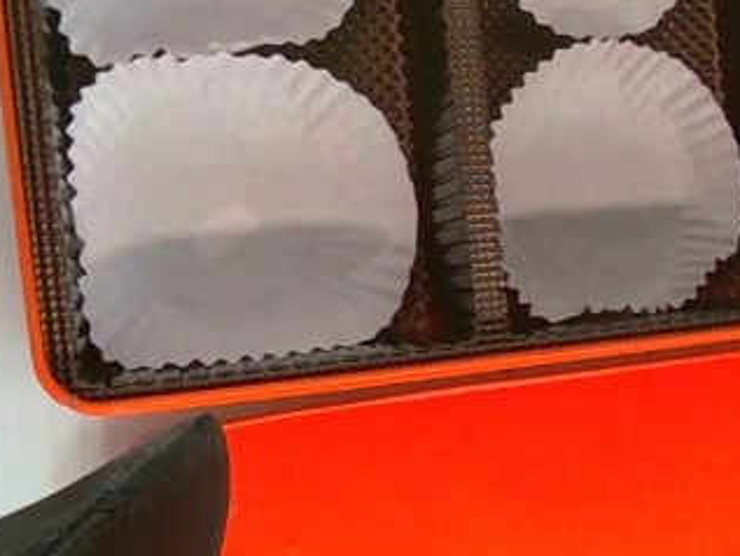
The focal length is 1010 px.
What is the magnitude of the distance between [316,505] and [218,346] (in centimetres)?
5.5

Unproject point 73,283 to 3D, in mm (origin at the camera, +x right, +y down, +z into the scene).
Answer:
(-69, 2, 249)

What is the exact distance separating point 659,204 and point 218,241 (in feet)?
0.43

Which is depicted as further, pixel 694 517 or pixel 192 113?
pixel 694 517

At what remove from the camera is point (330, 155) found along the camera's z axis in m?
0.28

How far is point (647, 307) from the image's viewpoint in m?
0.28

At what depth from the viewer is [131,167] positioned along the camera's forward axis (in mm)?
270

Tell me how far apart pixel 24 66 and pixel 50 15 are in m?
0.02

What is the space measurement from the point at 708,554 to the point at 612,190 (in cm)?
12.3

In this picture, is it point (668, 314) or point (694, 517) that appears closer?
point (668, 314)

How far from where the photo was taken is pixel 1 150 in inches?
10.96

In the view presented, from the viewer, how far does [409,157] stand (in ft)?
0.94

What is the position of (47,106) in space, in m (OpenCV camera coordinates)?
(-0.071, -0.038, 0.240)

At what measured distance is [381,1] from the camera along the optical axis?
0.29 m

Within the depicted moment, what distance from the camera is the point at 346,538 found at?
0.29 metres

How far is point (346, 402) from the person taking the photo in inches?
11.31

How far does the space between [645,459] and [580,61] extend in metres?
0.12

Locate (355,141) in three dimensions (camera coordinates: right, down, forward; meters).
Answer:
(-0.003, -0.037, 0.282)

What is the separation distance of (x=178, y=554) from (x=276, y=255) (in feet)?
0.53

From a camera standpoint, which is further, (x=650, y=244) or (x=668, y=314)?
(x=650, y=244)

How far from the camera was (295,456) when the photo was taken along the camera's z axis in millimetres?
287
